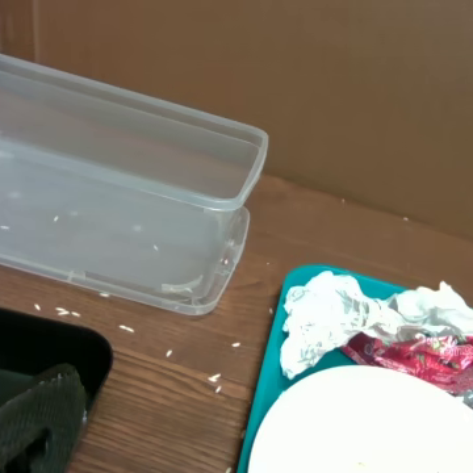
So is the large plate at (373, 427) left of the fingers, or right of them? To center on the large plate at (373, 427), the arm must translate right.
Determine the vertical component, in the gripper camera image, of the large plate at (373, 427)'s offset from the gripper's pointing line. The vertical component of the large plate at (373, 427)'s offset from the gripper axis, in the wrist image, is 6.6 in down.
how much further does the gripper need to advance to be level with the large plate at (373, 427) Depth-wise, along the approach, the large plate at (373, 427) lies in front of the fingers by 5.1 in.
